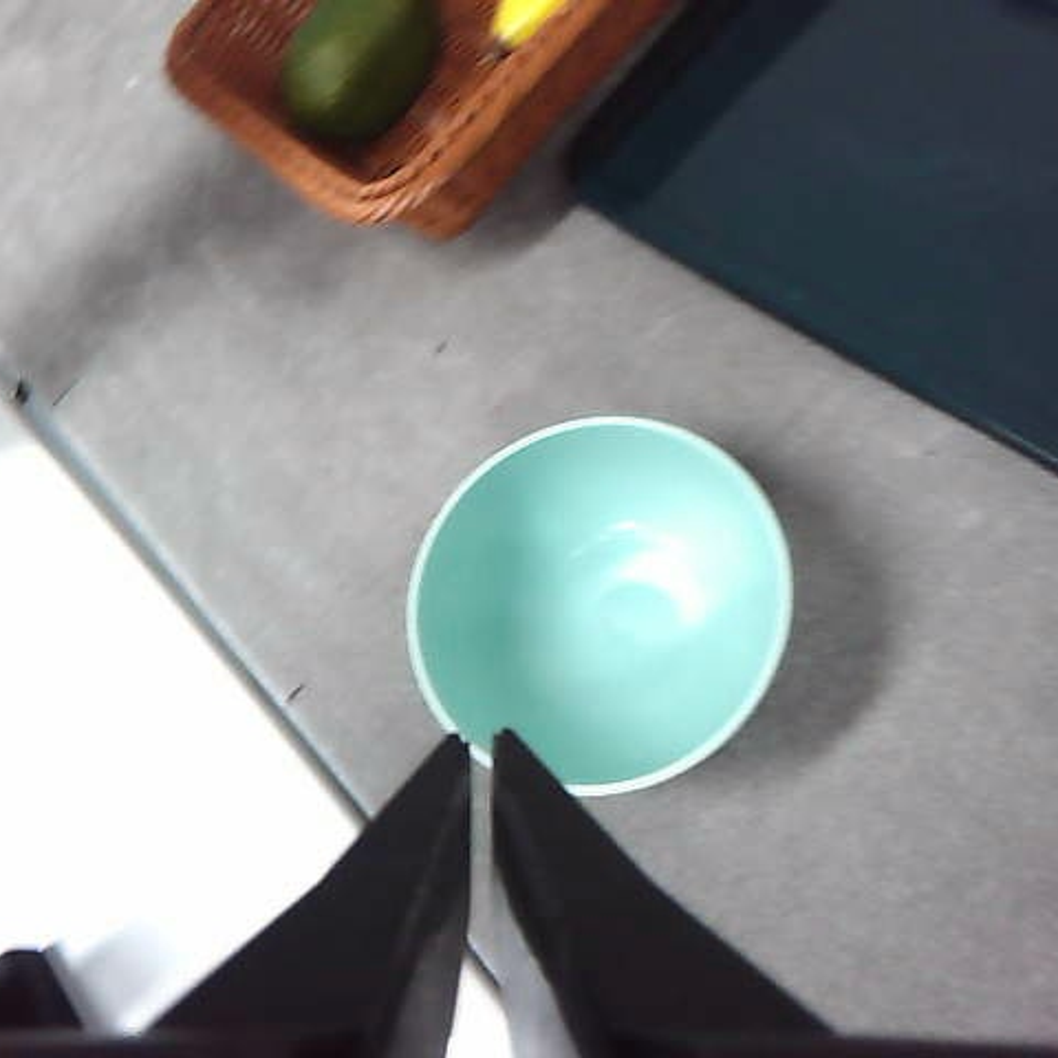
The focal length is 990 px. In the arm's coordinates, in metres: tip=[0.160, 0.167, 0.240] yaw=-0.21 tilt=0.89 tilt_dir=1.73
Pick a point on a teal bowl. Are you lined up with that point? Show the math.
Teal bowl: at (602, 578)
Where the gripper would land if it went straight down: (766, 908)
Error right in the picture ≈ -0.043 m
Error up in the picture ≈ 0.112 m
Picture right, in the arm's axes = (cos(yaw), sin(yaw)) = (cos(-0.21), sin(-0.21)) = (0.978, -0.208)
Picture up, in the arm's axes = (-sin(yaw), cos(yaw)) = (0.208, 0.978)
Move = error right * picture right + error up * picture up = -0.043 * (0.978, -0.208) + 0.112 * (0.208, 0.978) = (-0.019, 0.118) m
Goal = tip + move = (0.160, 0.167) + (-0.019, 0.118) = (0.141, 0.285) m
Length of the move = sqrt((-0.019)^2 + 0.118^2) = 0.120 m
Lined up (within 0.02 m)? 0.120 >= 0.02, so no
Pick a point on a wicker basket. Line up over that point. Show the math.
Wicker basket: at (430, 175)
Where the gripper would land if it went straight down: (766, 908)
Error right in the picture ≈ -0.083 m
Error up in the picture ≈ 0.259 m
Picture right, in the arm's axes = (cos(yaw), sin(yaw)) = (cos(-0.21), sin(-0.21)) = (0.978, -0.208)
Picture up, in the arm's axes = (-sin(yaw), cos(yaw)) = (0.208, 0.978)
Move = error right * picture right + error up * picture up = -0.083 * (0.978, -0.208) + 0.259 * (0.208, 0.978) = (-0.027, 0.271) m
Goal = tip + move = (0.160, 0.167) + (-0.027, 0.271) = (0.133, 0.438) m
Length of the move = sqrt((-0.027)^2 + 0.271^2) = 0.272 m
Already lined up (within 0.02 m)? 0.272 >= 0.02, so no
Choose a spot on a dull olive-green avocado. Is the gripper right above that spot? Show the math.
Dull olive-green avocado: at (358, 60)
Where the gripper would land if it went straight down: (766, 908)
Error right in the picture ≈ -0.128 m
Error up in the picture ≈ 0.356 m
Picture right, in the arm's axes = (cos(yaw), sin(yaw)) = (cos(-0.21), sin(-0.21)) = (0.978, -0.208)
Picture up, in the arm's axes = (-sin(yaw), cos(yaw)) = (0.208, 0.978)
Move = error right * picture right + error up * picture up = -0.128 * (0.978, -0.208) + 0.356 * (0.208, 0.978) = (-0.051, 0.375) m
Goal = tip + move = (0.160, 0.167) + (-0.051, 0.375) = (0.109, 0.542) m
Length of the move = sqrt((-0.051)^2 + 0.375^2) = 0.378 m
Lined up (within 0.02 m)? 0.378 >= 0.02, so no
